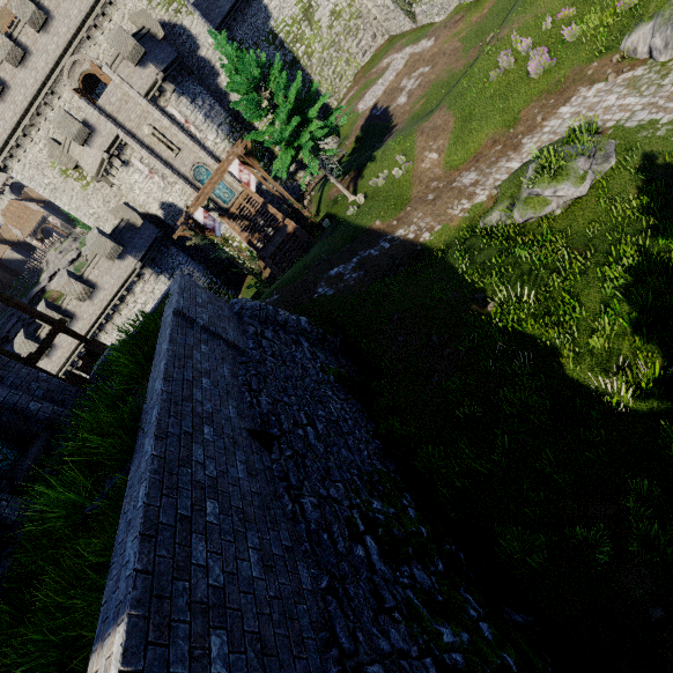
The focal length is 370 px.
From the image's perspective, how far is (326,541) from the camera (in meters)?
5.25

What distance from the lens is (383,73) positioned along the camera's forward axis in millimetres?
35916

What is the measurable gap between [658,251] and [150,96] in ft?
109

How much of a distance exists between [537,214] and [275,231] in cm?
1911

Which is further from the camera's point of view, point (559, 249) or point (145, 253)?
point (145, 253)

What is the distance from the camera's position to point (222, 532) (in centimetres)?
422

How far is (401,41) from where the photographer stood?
36698mm

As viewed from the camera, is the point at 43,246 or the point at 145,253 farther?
the point at 43,246

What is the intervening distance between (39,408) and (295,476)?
291 inches

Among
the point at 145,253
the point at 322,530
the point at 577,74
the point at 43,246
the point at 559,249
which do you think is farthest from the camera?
the point at 43,246

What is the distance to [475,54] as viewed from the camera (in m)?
24.9

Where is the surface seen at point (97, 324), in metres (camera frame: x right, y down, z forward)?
(-19.17, -0.94, 29.74)

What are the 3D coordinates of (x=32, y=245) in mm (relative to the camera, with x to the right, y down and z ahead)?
(-54713, -16280, 67128)

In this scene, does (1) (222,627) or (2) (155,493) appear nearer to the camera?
(1) (222,627)

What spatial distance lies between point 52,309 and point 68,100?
1679cm

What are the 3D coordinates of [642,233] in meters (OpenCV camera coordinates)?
(8.01, -2.70, 9.76)

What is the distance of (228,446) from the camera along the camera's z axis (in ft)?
18.8

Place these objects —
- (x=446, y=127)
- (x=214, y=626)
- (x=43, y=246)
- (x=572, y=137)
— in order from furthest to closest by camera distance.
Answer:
(x=43, y=246), (x=446, y=127), (x=572, y=137), (x=214, y=626)

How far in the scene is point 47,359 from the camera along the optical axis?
29.5m

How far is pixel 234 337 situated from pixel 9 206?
248 feet

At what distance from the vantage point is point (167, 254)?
31.2m

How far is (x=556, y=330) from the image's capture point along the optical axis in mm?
8828

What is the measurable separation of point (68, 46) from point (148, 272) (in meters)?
17.5
